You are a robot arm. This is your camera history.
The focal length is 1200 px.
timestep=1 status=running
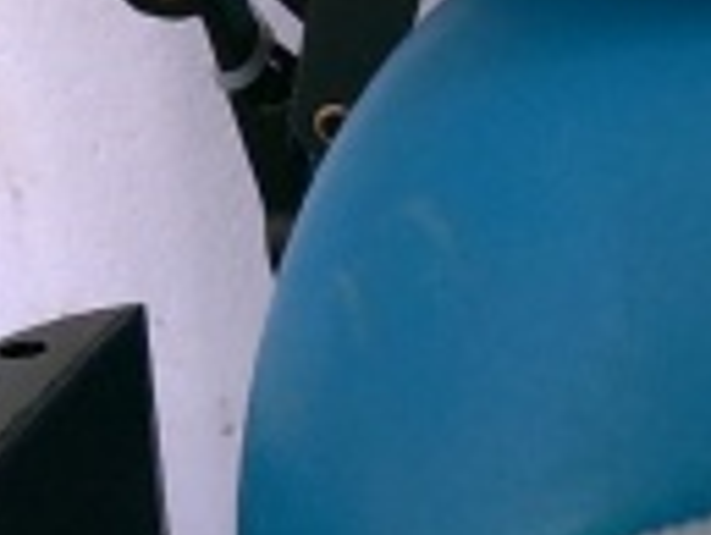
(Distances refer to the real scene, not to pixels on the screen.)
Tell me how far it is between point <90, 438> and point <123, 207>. The distance is about 194 millimeters.
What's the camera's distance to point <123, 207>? Roughly 285 millimeters.
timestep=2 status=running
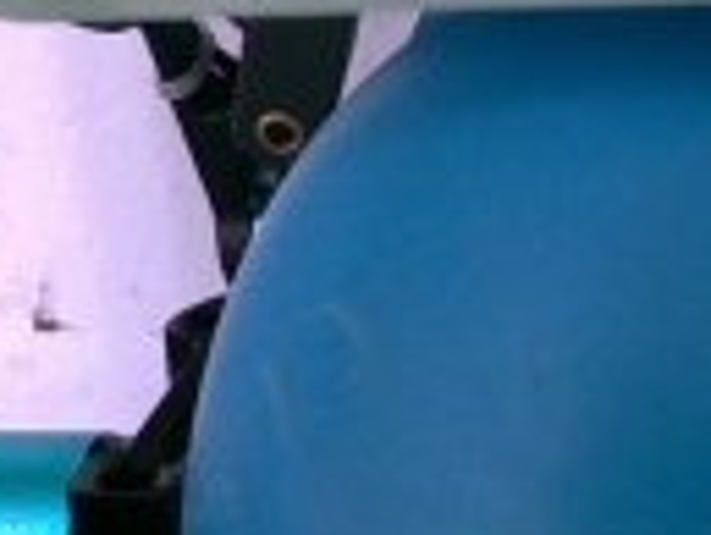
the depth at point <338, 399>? That's 70 millimeters.
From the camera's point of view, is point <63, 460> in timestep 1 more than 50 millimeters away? Yes
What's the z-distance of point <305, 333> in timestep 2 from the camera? Roughly 72 millimeters.
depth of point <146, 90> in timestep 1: Looks like 276 millimeters.
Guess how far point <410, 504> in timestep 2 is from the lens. Roughly 66 millimeters from the viewpoint.
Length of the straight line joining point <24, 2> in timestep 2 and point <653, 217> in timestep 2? The distance is about 34 millimeters.
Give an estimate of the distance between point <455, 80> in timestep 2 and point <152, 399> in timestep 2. They're about 248 millimeters apart.
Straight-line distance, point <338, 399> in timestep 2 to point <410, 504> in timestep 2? 8 millimeters or so.
